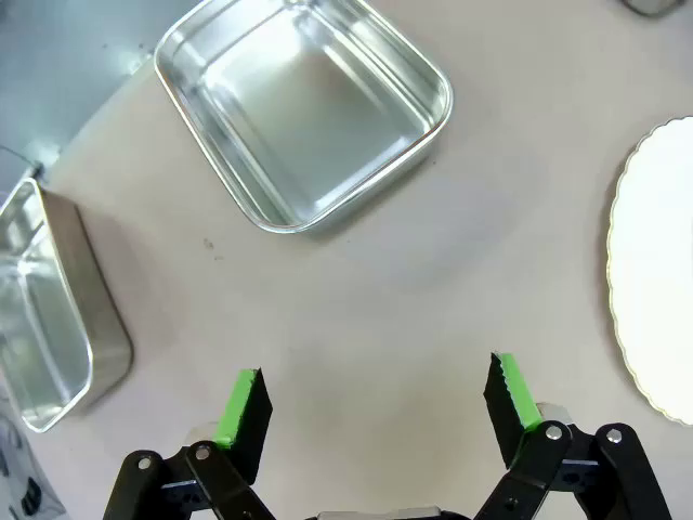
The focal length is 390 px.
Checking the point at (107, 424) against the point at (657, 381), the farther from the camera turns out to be the point at (107, 424).
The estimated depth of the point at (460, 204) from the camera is 233 millimetres.
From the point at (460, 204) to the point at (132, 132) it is 262 millimetres.
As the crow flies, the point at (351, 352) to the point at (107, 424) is 218 millimetres.
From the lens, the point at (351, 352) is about 237 millimetres away.
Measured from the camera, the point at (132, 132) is 280 millimetres away.
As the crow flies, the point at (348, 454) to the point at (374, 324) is 87 millimetres.
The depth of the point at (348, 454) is 232 millimetres.
